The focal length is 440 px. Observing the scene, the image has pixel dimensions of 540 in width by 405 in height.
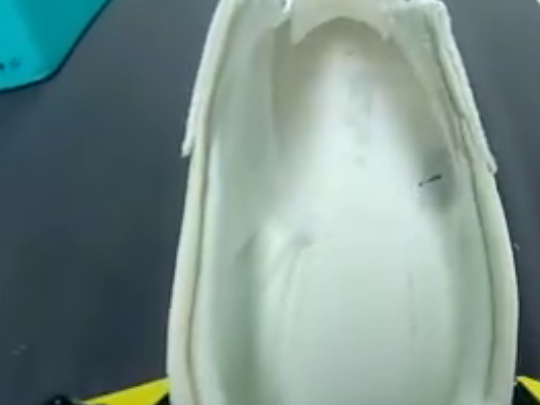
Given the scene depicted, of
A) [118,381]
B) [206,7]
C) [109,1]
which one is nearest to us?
[118,381]

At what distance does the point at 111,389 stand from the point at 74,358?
0.025 m

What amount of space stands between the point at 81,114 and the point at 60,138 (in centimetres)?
2.3

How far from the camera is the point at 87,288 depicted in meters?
0.189

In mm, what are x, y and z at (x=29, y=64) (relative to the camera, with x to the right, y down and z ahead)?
(-192, -108, 290)

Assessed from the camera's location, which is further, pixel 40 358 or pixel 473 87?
pixel 473 87

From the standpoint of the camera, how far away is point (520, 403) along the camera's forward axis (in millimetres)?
81

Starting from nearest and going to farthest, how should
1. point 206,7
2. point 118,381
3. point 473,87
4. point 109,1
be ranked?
1. point 118,381
2. point 473,87
3. point 206,7
4. point 109,1

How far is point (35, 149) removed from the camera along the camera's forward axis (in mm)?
256

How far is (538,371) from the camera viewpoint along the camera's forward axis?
0.449 ft

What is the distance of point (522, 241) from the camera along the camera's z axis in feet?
0.564

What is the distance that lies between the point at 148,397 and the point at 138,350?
8.6 centimetres

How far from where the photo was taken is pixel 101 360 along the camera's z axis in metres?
0.167

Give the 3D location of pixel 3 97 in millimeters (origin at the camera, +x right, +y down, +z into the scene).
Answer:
(-227, -89, 306)

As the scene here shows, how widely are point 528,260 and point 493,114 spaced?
0.097m

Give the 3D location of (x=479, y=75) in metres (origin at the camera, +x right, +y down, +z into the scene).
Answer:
(0.130, -0.084, 0.245)

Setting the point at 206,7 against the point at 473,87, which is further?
the point at 206,7

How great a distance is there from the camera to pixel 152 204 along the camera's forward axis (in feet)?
0.699

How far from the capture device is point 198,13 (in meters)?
0.328

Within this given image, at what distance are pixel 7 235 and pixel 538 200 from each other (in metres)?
0.288

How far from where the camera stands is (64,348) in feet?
0.567

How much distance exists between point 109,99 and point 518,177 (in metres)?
0.253
